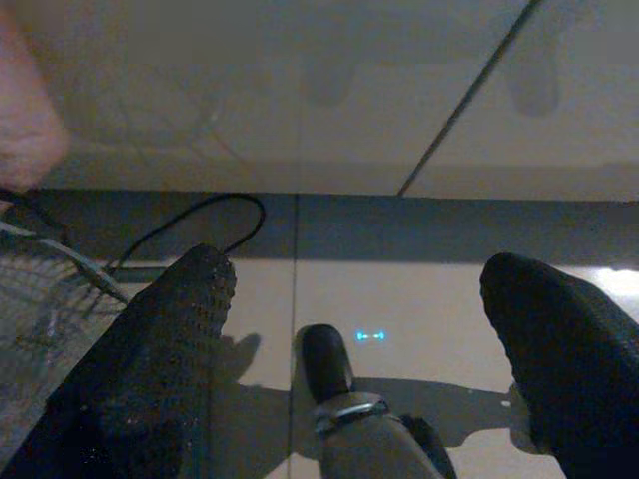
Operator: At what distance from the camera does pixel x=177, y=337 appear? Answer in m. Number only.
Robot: 0.071
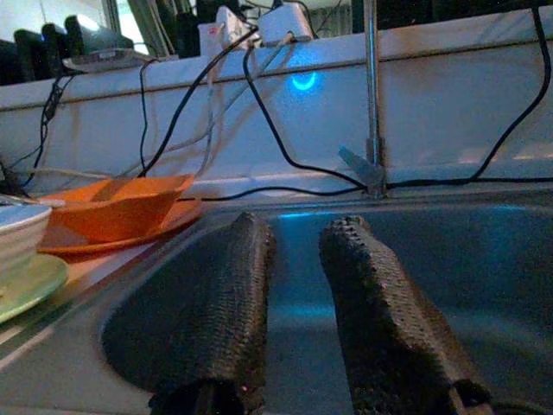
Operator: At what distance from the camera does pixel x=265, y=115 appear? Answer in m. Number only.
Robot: 0.469
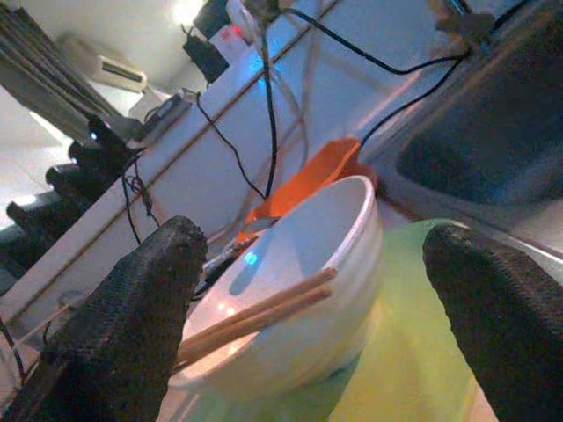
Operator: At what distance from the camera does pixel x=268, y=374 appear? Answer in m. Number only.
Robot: 0.152
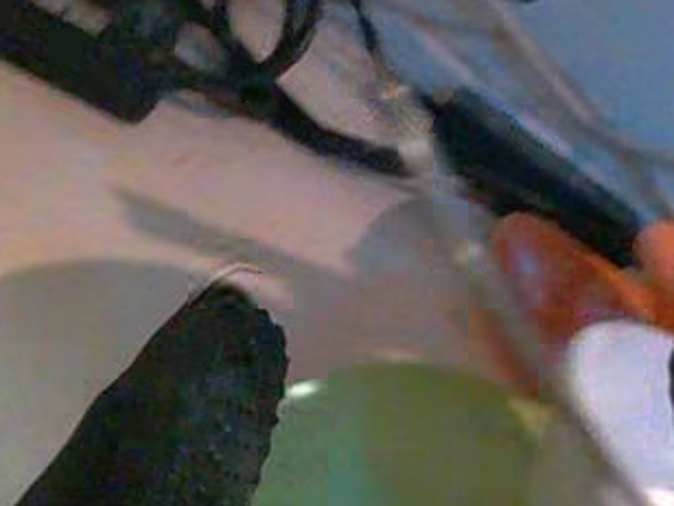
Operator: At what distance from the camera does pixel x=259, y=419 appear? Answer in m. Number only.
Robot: 0.094
